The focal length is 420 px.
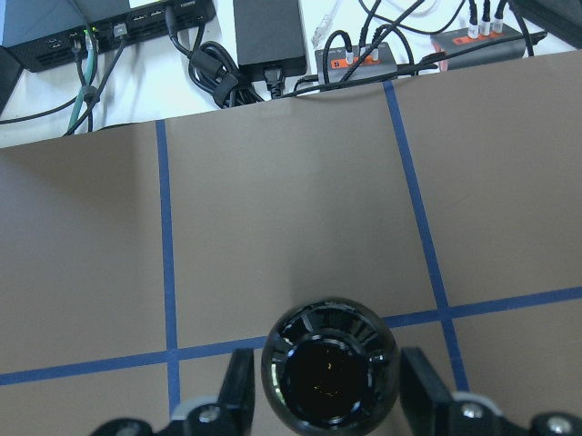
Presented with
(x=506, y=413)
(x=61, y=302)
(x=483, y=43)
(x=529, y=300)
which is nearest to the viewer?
(x=506, y=413)

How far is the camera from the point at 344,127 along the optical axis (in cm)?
42.7

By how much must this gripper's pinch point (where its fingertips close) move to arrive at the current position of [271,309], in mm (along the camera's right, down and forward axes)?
(-33, 24, 217)

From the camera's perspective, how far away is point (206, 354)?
37.0 centimetres

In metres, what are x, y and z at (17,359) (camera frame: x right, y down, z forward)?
(-0.253, 0.130, 0.382)

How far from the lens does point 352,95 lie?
1.435 feet

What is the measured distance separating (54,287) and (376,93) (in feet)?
1.218

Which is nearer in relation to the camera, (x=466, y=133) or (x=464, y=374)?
(x=464, y=374)

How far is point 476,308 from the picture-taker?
0.364 m

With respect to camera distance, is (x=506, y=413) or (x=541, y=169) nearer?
(x=506, y=413)

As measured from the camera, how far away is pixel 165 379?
14.43 inches

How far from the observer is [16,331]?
1.278ft

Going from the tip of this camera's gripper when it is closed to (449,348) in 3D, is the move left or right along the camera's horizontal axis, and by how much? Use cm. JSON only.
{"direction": "right", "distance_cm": 11.9}

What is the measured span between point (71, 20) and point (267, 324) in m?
0.453

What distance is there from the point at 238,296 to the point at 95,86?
34.9 centimetres

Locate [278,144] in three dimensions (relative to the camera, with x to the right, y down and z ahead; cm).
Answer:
(-1.6, -7.3, 42.7)

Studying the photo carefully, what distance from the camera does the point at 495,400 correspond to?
341mm

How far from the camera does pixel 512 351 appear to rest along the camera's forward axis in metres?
0.351

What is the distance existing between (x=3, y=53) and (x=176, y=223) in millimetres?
375

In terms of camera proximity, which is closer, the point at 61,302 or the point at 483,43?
the point at 61,302

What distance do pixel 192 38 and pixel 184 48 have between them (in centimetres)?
7.0

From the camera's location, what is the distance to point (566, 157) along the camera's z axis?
39.9 centimetres

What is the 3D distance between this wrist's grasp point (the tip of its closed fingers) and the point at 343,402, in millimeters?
14

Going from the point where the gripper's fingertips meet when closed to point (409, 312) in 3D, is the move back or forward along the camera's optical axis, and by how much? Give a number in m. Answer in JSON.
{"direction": "forward", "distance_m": 0.207}

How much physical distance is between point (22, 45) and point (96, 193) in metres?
0.257

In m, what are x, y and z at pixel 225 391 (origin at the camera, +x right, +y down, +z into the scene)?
(-0.021, 0.052, 0.124)

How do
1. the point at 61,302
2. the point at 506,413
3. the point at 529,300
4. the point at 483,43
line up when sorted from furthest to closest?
the point at 483,43 > the point at 61,302 > the point at 529,300 > the point at 506,413
